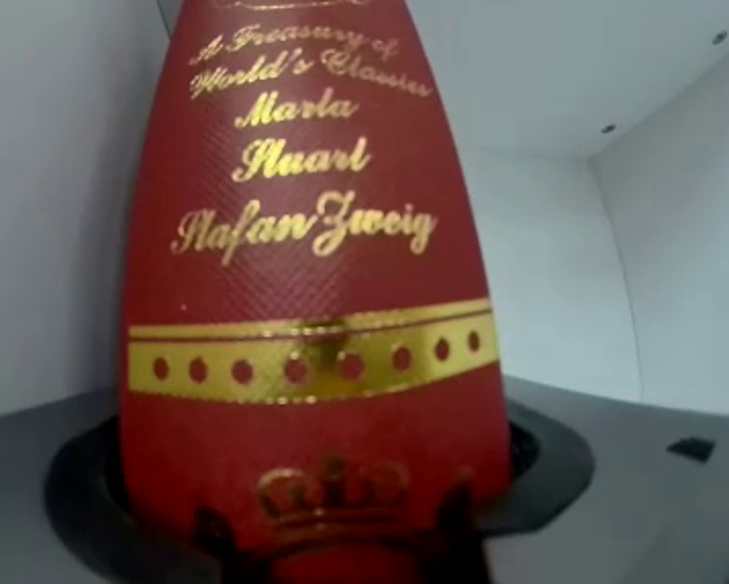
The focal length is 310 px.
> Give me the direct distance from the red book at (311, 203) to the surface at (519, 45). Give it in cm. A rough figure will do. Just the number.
17
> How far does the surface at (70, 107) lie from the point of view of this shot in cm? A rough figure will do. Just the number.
4
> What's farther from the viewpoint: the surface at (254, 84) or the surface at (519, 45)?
surface at (519, 45)
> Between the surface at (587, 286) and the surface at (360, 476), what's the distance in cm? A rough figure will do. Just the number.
29
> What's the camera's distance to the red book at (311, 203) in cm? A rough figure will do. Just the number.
5
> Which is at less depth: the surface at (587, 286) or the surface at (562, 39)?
surface at (562, 39)
